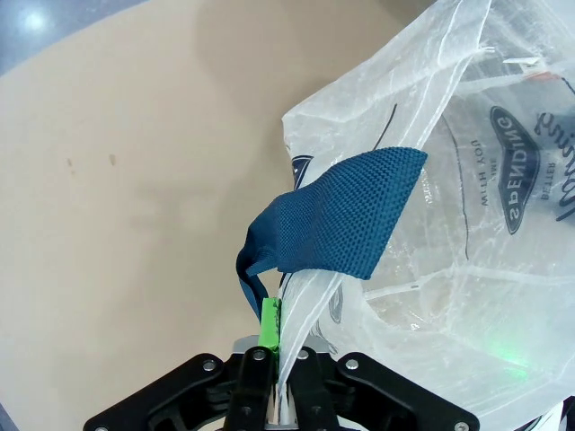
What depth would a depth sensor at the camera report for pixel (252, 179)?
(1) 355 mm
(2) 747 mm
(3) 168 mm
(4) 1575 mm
1
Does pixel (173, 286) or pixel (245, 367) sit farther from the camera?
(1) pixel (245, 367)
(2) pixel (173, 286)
2
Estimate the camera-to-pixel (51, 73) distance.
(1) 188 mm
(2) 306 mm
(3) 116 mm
2
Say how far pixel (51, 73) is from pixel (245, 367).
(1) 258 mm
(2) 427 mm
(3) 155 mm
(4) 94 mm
2
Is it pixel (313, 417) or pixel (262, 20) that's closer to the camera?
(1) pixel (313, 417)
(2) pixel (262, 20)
1
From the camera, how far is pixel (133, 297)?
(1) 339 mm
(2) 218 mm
1
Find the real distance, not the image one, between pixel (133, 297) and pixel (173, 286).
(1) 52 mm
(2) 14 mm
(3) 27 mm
1
